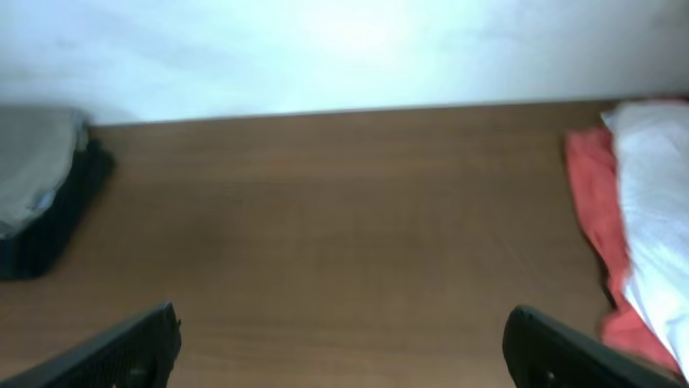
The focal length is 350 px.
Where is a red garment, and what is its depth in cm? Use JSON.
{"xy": [628, 335], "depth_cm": 38.3}
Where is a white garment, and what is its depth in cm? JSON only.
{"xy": [649, 124], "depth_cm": 49.6}
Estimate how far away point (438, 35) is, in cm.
51.7
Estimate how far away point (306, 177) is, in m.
0.568
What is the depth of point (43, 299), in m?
0.498
